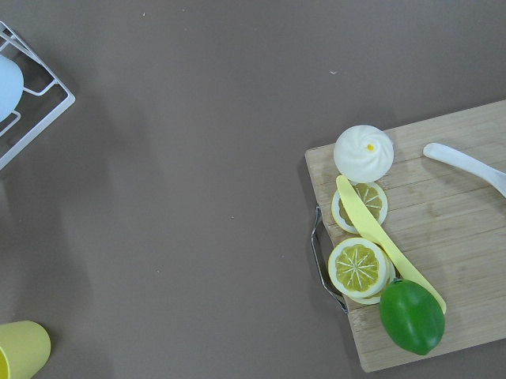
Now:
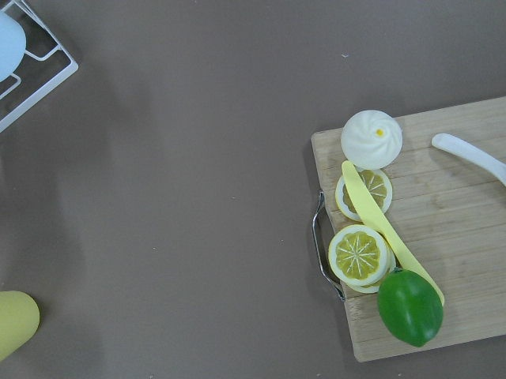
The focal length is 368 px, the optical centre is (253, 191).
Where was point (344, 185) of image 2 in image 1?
[339, 200]
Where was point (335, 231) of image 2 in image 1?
[334, 245]
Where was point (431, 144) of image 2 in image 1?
[422, 154]
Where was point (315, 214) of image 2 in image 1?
[314, 229]
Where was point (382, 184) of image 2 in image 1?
[377, 196]
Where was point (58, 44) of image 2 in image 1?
[54, 78]
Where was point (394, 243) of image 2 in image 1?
[393, 254]
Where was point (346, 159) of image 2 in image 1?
[340, 173]
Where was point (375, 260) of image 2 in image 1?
[375, 271]
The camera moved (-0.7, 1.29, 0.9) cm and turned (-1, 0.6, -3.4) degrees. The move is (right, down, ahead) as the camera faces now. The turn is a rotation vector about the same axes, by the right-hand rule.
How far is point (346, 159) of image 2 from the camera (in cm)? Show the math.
Same point in image 1: (340, 173)
Lens distortion: small
Corrected for the turn = (340, 173) rotated by (1, -0.6, 3.4) degrees = (337, 172)
Shift in y = 172 − 159 = 13 px
Pixels from centre = 172 − 191 = -19 px
Depth = (focal length × move down − pixels from centre × move ahead) ÷ shift = (368 × 1.29 − (-19) × 0.9) ÷ 13 = (474.72 − (-17.1)) ÷ 13 = 491.82 ÷ 13 = 37.8 cm
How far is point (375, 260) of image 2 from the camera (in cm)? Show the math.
Same point in image 1: (375, 271)
Lens distortion: small
Corrected for the turn = (375, 271) rotated by (1, -0.6, 3.4) degrees = (366, 271)
Shift in y = 271 − 260 = 11 px
Pixels from centre = 271 − 191 = 80 px
Depth = (focal length × move down − pixels from centre × move ahead) ÷ shift = (368 × 1.29 − 80 × 0.9) ÷ 11 = (474.72 − 72) ÷ 11 = 402.72 ÷ 11 = 36.6 cm
